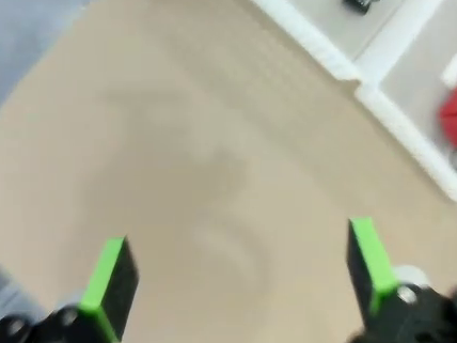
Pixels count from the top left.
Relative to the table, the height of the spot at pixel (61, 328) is 31.4 centimetres.
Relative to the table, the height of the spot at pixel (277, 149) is 0.0 centimetres.
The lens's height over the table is 40.5 centimetres.
